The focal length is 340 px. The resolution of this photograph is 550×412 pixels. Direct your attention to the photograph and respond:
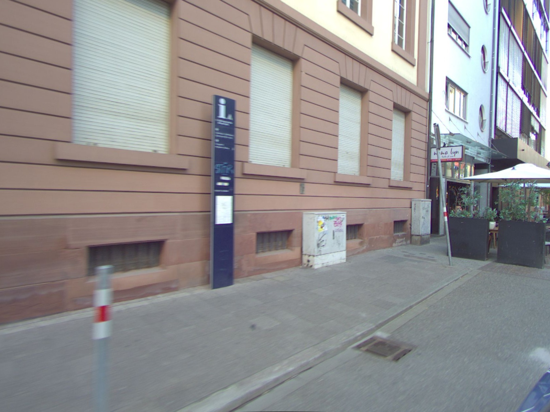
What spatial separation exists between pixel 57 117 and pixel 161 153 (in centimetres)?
125

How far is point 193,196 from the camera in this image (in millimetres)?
5167

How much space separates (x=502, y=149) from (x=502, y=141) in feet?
1.58

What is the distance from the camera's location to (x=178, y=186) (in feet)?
16.4

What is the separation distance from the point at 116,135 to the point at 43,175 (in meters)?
1.04

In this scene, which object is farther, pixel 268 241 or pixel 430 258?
pixel 430 258

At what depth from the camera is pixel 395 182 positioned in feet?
32.2

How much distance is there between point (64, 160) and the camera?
398 cm

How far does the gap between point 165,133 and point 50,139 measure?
155 centimetres

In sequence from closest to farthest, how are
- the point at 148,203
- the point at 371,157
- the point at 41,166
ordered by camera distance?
the point at 41,166
the point at 148,203
the point at 371,157

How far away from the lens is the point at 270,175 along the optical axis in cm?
630

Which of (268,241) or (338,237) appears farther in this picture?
(338,237)

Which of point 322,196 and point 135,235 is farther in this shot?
point 322,196

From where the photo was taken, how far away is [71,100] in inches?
163

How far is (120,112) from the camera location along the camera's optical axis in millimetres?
4623

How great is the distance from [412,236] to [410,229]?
242 millimetres

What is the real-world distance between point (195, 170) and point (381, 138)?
19.3ft

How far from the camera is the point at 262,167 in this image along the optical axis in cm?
608

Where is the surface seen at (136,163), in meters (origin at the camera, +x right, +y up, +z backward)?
(-1.82, 0.54, -4.53)

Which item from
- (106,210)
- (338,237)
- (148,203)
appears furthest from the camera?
(338,237)

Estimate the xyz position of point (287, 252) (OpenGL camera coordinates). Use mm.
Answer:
(253, -874, -6619)

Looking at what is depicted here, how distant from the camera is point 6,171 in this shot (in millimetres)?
3604

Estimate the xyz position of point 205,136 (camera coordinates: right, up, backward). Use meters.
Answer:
(-1.07, 1.04, -5.30)
